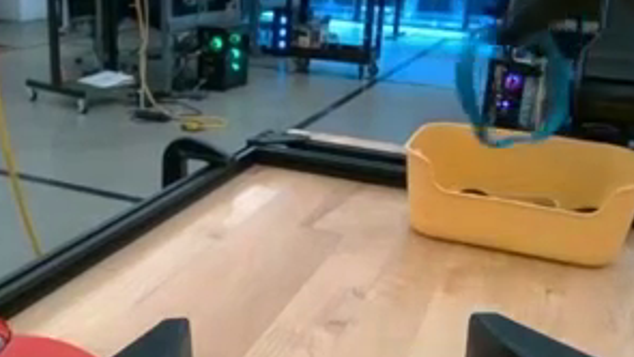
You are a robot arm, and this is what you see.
**What distance separates the spot at pixel (280,87) from the camera?
A. 5.04m
B. 2.75m
C. 1.51m
D. 9.21m**
A.

**Can you tell me which is farther away, the spot at pixel (503,209) or the spot at pixel (87,190)?
A. the spot at pixel (503,209)
B. the spot at pixel (87,190)**
B.

**distance camera the spot at pixel (95,190)
A. 1.47m
B. 2.14m
C. 3.12m**
C.

**how far behind the spot at pixel (117,173), depth-wise, is the spot at pixel (67,74)?
A. 1.06m
B. 1.62m**
B.

**What's the depth of the spot at pixel (310,93) in this frame?
A. 2.96m
B. 4.80m**
B.

**In the actual world, the spot at pixel (117,173) is how far from the spot at pixel (67,74)?
A. 0.99m
B. 1.96m**
B.

